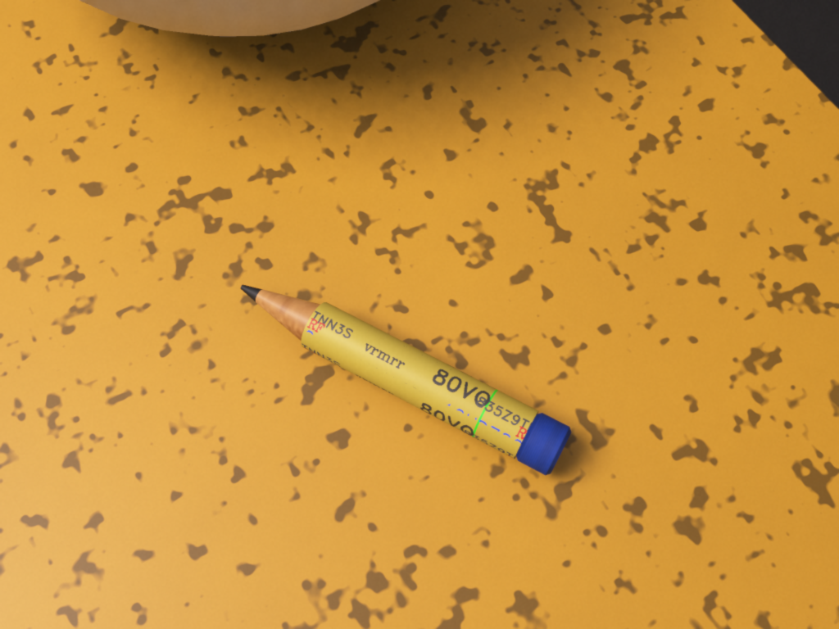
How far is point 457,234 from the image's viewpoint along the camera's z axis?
25.9cm

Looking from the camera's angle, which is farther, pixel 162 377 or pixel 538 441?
pixel 162 377

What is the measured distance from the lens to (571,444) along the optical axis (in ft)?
0.759

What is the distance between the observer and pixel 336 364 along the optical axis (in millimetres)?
234

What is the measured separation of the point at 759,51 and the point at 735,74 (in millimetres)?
14

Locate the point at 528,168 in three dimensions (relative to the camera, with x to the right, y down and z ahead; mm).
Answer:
(34, -46, 269)

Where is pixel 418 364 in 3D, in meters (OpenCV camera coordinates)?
(0.000, 0.013, 0.226)

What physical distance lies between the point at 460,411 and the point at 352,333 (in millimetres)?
35

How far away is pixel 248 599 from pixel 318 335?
0.069 metres

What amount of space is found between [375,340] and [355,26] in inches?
4.89

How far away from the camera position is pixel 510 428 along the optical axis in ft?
0.719

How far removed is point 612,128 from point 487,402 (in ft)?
0.355

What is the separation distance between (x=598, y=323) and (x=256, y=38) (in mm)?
151

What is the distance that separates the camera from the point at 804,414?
235mm

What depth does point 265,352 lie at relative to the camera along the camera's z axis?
0.797 ft

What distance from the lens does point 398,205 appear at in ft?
0.865

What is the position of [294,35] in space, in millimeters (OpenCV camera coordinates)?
(-42, -95, 293)

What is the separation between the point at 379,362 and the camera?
22.7cm

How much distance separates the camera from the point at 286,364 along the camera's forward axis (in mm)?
241
